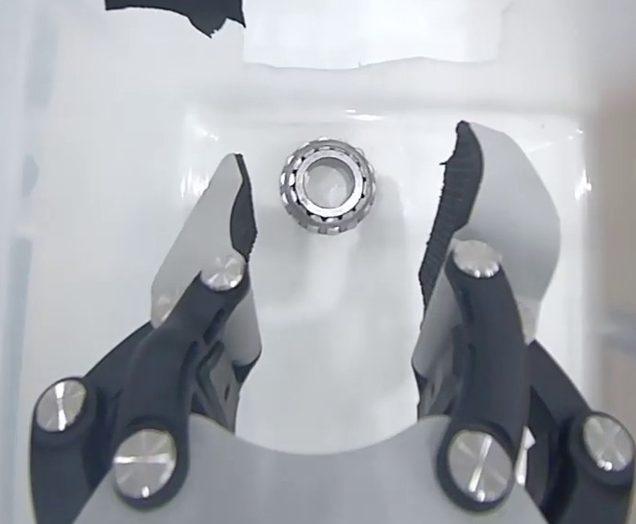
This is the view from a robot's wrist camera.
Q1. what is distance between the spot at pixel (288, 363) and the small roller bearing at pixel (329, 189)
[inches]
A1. Close to 2.7 in.

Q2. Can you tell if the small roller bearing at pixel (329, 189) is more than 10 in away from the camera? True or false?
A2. False

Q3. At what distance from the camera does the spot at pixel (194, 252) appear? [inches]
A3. Maybe 3.7 in.

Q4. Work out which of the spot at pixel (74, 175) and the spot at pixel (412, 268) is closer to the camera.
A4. The spot at pixel (74, 175) is closer to the camera.

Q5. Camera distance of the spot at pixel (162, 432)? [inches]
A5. That's 2.7 in.

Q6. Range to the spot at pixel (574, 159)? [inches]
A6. 6.9 in.

